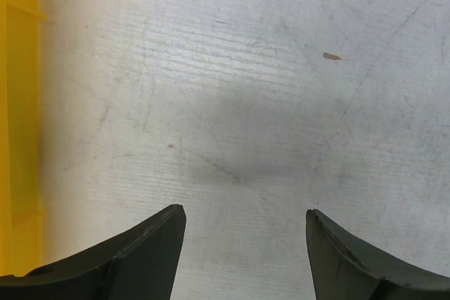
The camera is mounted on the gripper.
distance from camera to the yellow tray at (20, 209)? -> Estimated at 19.7 centimetres.
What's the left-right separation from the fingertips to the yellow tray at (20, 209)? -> Probably 14.4 centimetres to the left.
